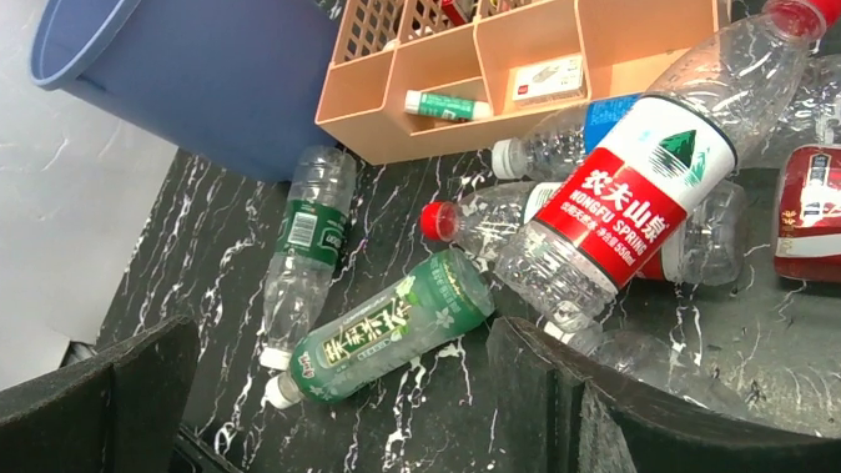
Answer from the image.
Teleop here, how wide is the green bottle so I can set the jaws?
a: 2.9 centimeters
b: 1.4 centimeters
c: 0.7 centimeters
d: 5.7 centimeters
d

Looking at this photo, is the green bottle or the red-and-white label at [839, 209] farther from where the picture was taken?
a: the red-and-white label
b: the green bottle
b

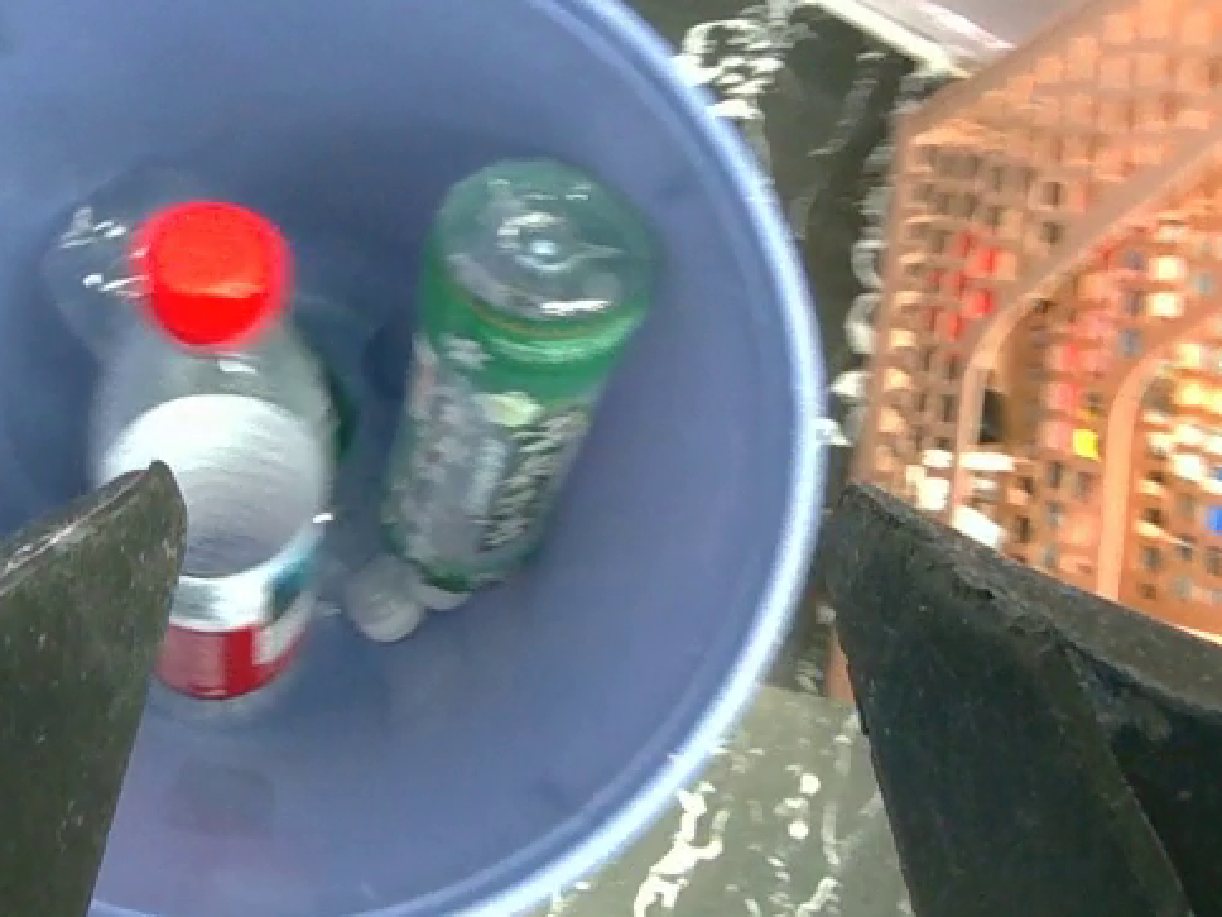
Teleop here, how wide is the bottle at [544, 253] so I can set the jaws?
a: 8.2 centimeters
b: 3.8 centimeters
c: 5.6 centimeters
c

